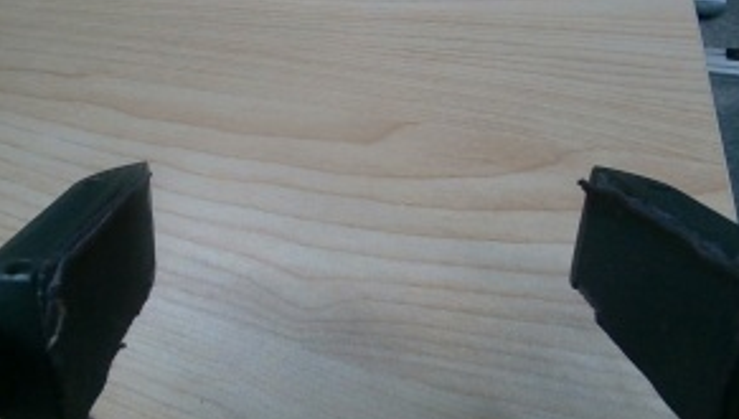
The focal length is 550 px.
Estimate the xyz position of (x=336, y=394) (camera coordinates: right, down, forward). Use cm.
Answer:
(-0.8, 4.2, 12.8)

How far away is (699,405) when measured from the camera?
0.076 metres

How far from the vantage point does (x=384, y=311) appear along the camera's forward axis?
0.141 meters

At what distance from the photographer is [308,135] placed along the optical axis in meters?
0.184

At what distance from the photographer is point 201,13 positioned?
9.46 inches

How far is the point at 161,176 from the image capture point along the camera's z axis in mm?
174

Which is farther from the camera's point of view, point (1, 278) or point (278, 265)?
point (278, 265)

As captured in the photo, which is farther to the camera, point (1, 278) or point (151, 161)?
point (151, 161)

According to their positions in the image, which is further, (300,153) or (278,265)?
(300,153)

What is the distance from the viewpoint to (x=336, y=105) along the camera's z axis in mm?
194

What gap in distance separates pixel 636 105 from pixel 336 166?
10.0cm

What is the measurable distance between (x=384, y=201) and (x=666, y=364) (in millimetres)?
93

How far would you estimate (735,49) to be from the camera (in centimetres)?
115.1

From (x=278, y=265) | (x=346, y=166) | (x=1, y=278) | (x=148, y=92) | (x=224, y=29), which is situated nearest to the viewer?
(x=1, y=278)

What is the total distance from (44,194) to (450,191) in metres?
0.130

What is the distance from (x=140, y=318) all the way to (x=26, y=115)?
0.113 metres

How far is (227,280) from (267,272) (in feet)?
0.037

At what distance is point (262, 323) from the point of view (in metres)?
0.140

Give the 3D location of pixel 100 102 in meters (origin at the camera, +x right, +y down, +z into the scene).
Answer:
(-0.104, -0.041, 0.201)

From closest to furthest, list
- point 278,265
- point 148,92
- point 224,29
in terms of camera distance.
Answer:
point 278,265
point 148,92
point 224,29

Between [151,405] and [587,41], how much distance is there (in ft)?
0.627

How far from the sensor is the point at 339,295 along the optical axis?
0.473 ft

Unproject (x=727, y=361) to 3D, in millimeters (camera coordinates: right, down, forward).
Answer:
(42, 18, 71)
